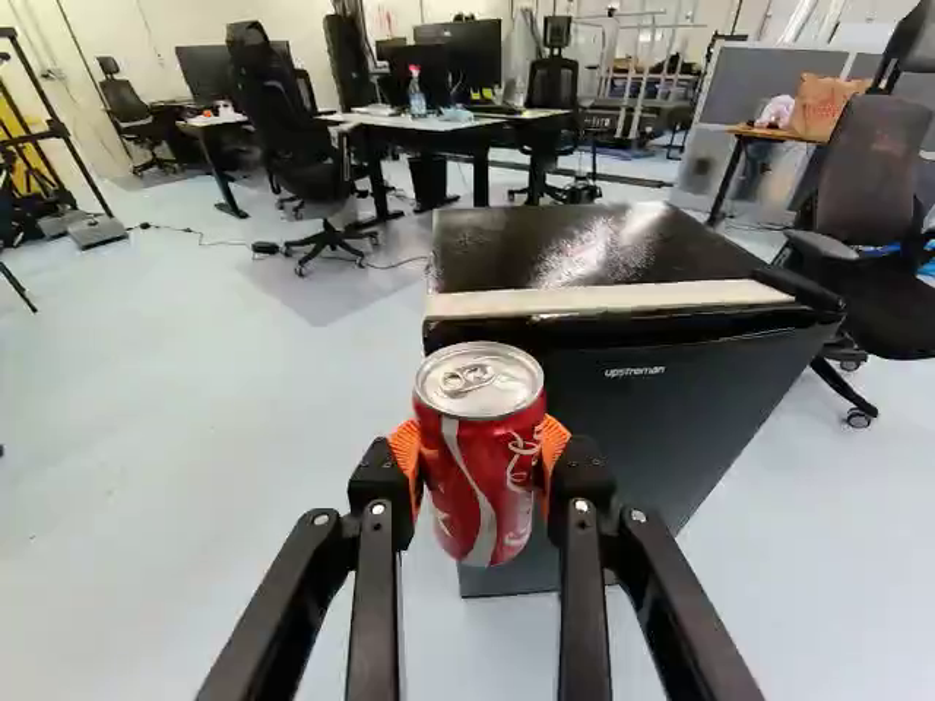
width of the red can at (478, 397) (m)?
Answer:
~0.049 m
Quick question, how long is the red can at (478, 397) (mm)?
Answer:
~110 mm
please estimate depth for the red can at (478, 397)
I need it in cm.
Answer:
~13.7 cm
